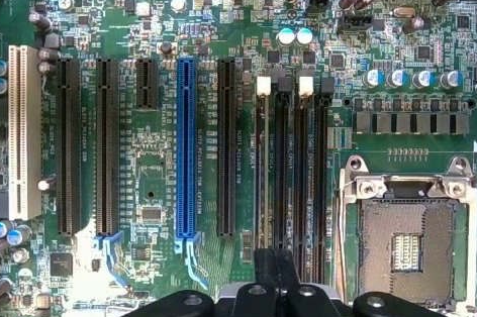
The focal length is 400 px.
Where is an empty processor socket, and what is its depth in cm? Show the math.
Location: (406, 242)
Endpoints: (361, 247), (452, 253)
Size in pixels = √((452 − 361)² + (253 − 247)²) = 91 px
True size ≈ 4.9 cm
Depth = focal length × true size / size in pixels = 400 × 4.9 / 91 = 21.5 cm
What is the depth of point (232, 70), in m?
0.203
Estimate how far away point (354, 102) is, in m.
0.208
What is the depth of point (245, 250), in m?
0.208
